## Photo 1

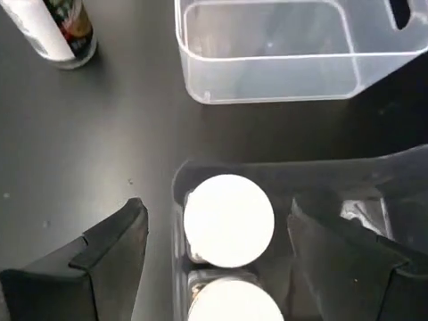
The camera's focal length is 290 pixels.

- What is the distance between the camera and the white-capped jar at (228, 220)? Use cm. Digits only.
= 14.5
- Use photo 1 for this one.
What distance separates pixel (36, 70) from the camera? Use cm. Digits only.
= 28.2
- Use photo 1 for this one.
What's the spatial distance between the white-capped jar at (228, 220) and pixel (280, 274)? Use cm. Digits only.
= 13.7
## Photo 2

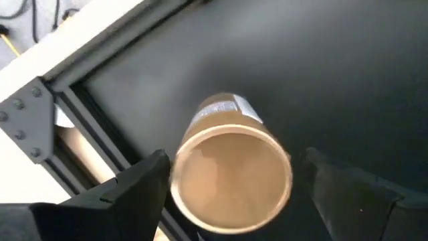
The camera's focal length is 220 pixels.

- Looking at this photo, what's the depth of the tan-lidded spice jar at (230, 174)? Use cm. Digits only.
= 11.2
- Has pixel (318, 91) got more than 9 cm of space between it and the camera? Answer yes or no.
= yes
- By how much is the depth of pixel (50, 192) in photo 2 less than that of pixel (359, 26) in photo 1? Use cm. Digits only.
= 6.6
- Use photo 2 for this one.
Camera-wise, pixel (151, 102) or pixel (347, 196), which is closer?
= pixel (347, 196)
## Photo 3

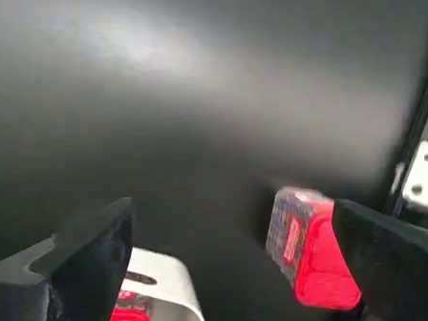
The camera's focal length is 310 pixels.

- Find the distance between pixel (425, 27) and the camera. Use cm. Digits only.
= 28.2
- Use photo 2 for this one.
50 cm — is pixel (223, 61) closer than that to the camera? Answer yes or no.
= yes
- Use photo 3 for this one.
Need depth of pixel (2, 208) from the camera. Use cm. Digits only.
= 26.3
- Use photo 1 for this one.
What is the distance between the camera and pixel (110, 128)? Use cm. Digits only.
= 27.5
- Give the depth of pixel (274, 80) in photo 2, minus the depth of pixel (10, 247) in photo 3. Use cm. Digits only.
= -6.5
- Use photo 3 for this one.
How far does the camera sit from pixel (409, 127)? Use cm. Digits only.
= 29.4
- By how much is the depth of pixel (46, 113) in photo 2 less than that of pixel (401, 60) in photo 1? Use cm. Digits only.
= 4.4
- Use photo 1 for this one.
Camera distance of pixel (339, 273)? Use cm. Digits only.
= 7.8
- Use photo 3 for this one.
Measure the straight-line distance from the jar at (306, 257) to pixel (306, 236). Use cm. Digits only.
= 1.4
